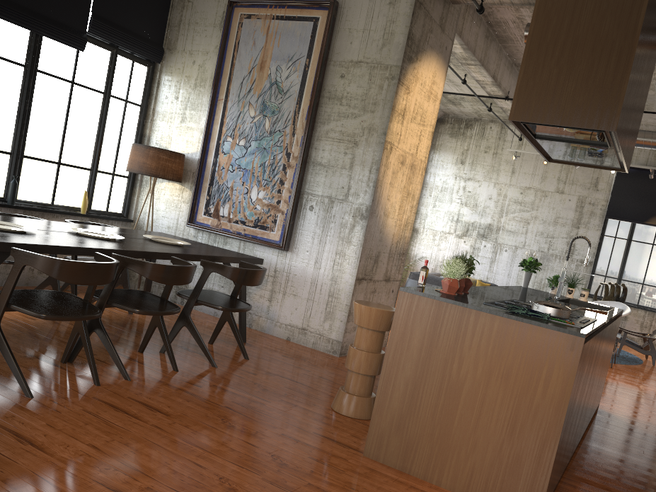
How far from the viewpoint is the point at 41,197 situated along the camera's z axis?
26.0ft

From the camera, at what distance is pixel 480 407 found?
4.13 meters

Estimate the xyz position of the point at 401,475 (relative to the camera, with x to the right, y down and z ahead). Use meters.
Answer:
(0.51, 1.58, 4.29)

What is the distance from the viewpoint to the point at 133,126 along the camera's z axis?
9.00 meters

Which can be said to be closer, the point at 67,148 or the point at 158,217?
the point at 67,148

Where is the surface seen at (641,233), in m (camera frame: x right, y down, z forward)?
(8.03, -0.32, 16.25)

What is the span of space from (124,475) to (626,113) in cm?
385

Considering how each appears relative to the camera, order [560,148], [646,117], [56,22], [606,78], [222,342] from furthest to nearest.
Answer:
[646,117] → [56,22] → [222,342] → [560,148] → [606,78]

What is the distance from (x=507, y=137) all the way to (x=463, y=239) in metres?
3.10

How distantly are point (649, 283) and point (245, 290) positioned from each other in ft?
41.8

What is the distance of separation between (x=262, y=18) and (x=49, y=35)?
261cm

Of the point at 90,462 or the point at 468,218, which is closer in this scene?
the point at 90,462

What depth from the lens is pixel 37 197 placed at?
7.87m

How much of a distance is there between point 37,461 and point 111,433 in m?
0.61

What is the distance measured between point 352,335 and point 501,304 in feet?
10.7

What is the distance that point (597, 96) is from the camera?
397 cm

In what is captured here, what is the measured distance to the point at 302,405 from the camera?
5.38 meters

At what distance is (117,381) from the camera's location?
4987mm

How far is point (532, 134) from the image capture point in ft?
15.0

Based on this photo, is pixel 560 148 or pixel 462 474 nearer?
pixel 462 474

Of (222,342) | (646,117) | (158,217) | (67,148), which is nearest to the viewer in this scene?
(222,342)

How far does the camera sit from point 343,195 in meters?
7.64

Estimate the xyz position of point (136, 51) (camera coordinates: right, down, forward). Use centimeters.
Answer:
(-262, -267, 867)
